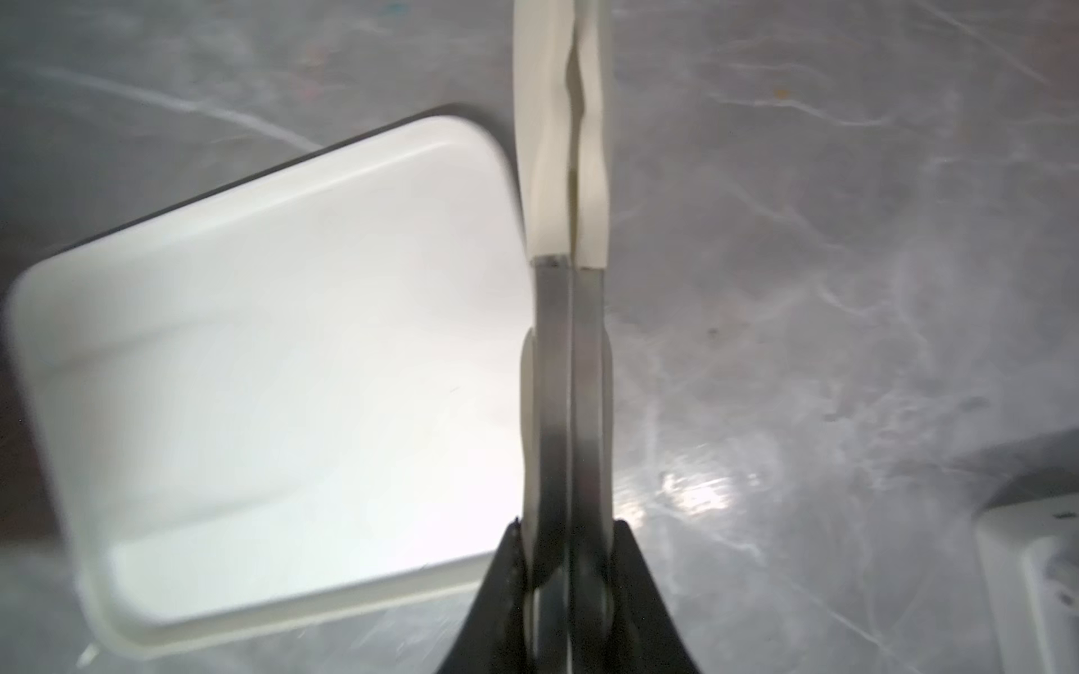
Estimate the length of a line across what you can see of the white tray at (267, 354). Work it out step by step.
Actual size ~ 23.8 cm
Edge pixels: (238, 186), (359, 612)
Size in the image = sqrt((359 - 238)**2 + (612 - 186)**2) = 443 px
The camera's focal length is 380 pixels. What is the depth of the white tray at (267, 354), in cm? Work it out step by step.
Distance from the camera = focal length * actual size / size in the image = 380 * 23.8 / 443 = 20.4 cm
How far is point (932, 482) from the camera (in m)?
0.185
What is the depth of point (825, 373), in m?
0.189
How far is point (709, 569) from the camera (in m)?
0.199
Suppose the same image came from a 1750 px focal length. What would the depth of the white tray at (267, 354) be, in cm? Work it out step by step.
Distance from the camera = focal length * actual size / size in the image = 1750 * 23.8 / 443 = 94.0 cm
